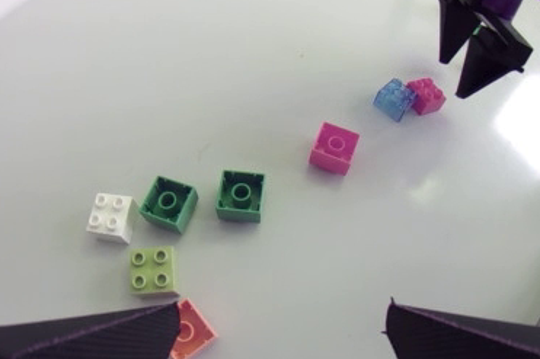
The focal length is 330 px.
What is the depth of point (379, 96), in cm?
28.2
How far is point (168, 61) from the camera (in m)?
0.30
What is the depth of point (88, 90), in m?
0.29
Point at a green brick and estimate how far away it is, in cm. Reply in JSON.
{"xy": [239, 207], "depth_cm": 23.4}
